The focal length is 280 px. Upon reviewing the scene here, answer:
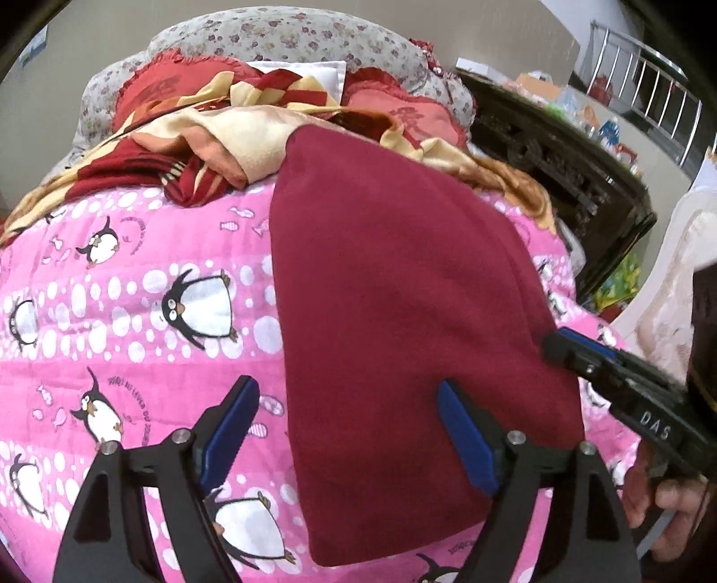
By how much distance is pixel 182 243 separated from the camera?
0.166 metres

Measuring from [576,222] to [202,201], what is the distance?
3.561ft

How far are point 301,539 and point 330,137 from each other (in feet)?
0.822

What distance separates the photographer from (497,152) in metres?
0.890

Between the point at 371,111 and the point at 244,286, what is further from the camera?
the point at 371,111

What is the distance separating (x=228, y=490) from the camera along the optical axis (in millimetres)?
118

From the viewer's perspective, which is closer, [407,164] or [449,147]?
[407,164]

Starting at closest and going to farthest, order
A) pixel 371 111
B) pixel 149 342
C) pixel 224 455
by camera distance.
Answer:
pixel 224 455 < pixel 149 342 < pixel 371 111

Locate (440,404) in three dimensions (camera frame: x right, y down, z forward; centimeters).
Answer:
(4.1, 4.3, 11.0)

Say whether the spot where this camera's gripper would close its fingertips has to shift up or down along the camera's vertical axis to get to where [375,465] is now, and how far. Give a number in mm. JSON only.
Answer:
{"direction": "down", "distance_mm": 38}

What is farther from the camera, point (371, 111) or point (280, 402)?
point (371, 111)

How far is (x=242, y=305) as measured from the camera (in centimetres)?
16.4

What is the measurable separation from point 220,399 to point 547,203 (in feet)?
1.892

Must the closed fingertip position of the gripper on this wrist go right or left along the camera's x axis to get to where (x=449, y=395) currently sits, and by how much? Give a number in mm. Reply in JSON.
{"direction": "right", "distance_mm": 42}

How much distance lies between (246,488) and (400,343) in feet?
0.384

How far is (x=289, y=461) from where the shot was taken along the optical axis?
14.0cm

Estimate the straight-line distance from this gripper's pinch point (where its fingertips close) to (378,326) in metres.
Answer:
0.030

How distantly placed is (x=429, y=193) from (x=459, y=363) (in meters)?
0.102

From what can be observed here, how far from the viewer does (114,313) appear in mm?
141

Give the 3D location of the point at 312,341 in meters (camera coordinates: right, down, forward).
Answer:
(-0.016, 0.016, 0.128)

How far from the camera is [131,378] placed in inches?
5.39

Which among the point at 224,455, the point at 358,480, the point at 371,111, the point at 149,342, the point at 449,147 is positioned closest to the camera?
the point at 224,455

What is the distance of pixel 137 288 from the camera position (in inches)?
5.76

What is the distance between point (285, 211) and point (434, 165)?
33.4cm

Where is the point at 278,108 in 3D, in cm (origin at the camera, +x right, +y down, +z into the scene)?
(-7.4, -21.6, 23.6)

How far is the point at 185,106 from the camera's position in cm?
27.4

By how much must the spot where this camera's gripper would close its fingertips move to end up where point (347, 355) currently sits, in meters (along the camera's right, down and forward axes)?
(0.001, -0.013, -0.006)
